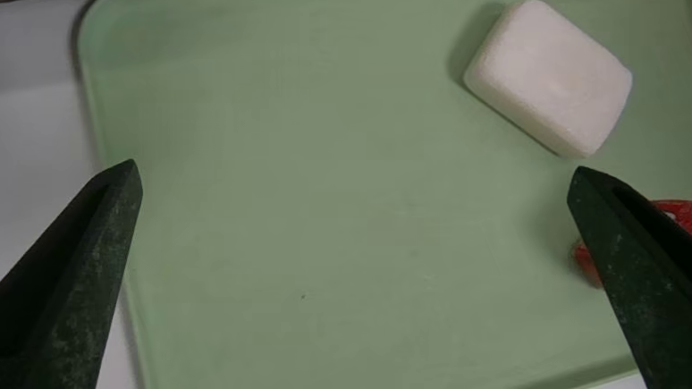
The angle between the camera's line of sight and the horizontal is 76 degrees.
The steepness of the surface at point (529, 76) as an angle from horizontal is 4 degrees.
